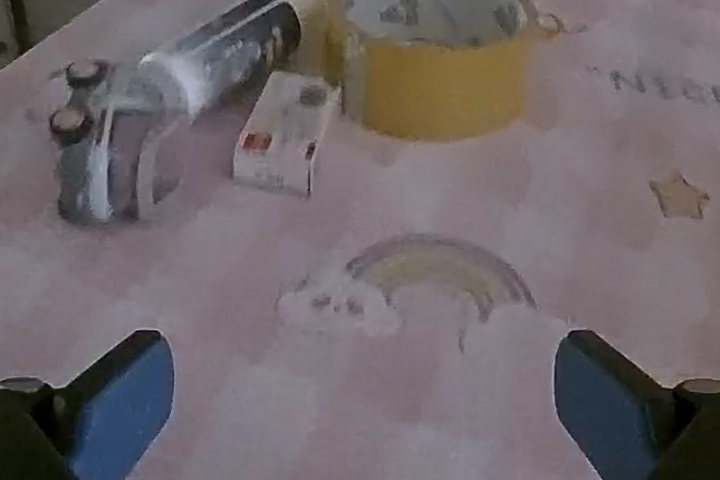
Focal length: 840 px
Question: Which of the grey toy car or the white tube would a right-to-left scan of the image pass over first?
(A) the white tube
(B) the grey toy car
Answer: (A) the white tube

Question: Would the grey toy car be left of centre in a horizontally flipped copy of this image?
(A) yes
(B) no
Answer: (B) no

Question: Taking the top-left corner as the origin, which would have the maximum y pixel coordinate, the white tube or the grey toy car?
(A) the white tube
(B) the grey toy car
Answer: (B) the grey toy car

